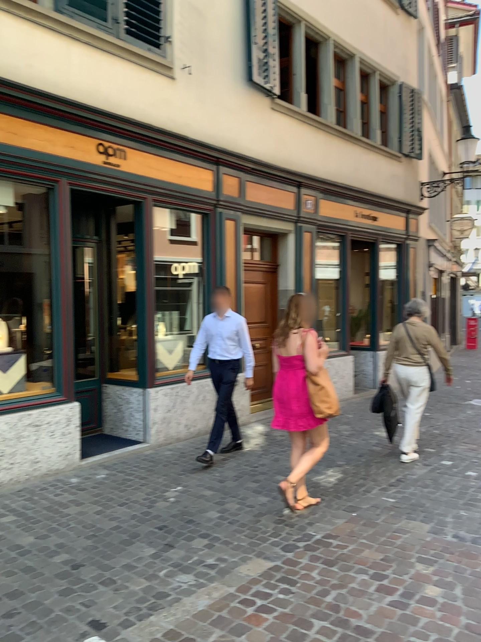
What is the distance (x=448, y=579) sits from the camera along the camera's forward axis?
3.05 m

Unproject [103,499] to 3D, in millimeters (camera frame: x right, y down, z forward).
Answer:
(-1122, 1454, 4336)

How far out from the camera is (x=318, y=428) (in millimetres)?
4152

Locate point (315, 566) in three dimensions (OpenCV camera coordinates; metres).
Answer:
(0.45, 1.49, 3.22)

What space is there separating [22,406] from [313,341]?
2764mm

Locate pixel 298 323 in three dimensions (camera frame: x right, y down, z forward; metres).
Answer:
(0.44, 0.03, 4.13)

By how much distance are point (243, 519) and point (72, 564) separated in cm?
125

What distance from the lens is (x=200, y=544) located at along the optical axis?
11.7ft

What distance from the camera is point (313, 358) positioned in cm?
404

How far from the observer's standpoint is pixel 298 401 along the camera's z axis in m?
4.02

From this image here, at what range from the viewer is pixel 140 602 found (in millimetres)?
2883

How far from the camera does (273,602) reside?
2850mm

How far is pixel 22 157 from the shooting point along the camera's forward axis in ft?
15.3

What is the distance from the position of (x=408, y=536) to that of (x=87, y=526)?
2.23 m

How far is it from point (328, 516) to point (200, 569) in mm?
1181

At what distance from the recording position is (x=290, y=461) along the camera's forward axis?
4.29 m
